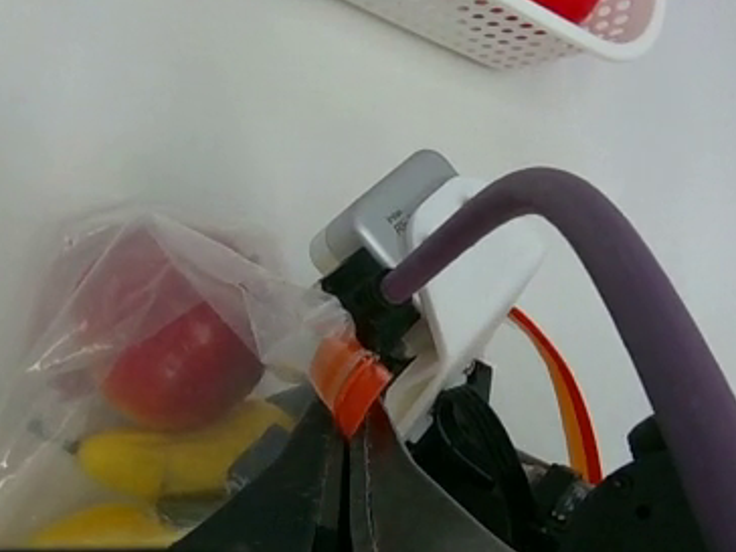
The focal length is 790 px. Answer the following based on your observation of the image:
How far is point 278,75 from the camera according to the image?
403mm

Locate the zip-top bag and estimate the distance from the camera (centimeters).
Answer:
[120,344], 32.1 centimeters

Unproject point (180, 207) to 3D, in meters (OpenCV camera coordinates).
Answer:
(-0.085, -0.031, 0.356)

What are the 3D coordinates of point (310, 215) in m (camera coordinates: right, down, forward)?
(-0.029, -0.030, 0.401)

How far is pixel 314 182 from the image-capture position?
1.332ft

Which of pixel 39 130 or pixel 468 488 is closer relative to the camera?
pixel 468 488

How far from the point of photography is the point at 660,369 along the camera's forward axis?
0.280 feet

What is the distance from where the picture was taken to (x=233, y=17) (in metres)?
0.39

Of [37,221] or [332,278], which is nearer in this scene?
[332,278]

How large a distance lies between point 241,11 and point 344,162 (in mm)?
91

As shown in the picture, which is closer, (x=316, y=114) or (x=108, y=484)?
(x=108, y=484)

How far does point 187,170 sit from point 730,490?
315 mm

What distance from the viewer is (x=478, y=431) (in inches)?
9.43

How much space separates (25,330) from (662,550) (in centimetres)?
24.8

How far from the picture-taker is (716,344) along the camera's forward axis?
0.64 meters

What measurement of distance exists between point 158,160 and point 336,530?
0.962ft

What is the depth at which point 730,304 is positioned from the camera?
66.1cm

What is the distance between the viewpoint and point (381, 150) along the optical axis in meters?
0.44
